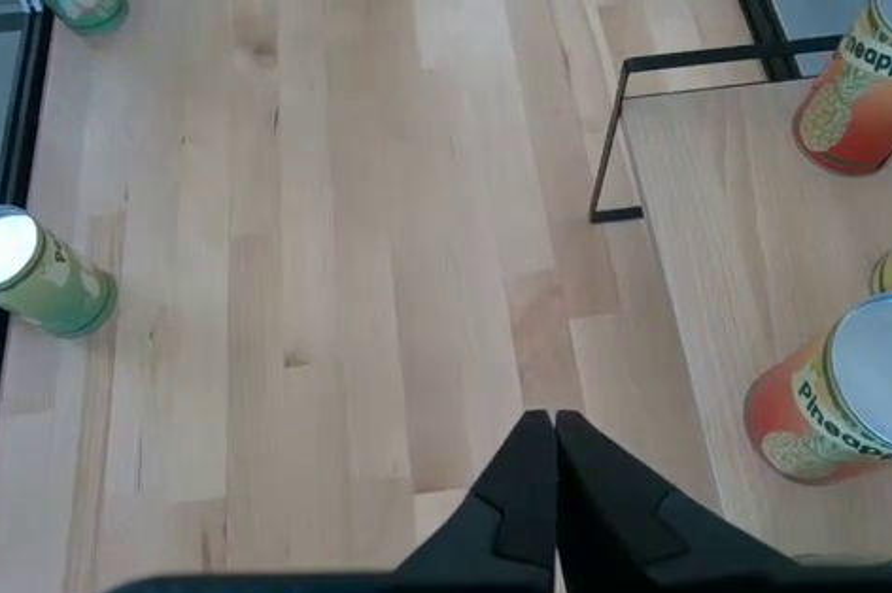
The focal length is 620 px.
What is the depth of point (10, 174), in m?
0.567
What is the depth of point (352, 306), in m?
0.519
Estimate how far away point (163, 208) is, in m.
0.557
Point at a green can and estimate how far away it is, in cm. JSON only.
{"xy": [6, 261], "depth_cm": 43.2}
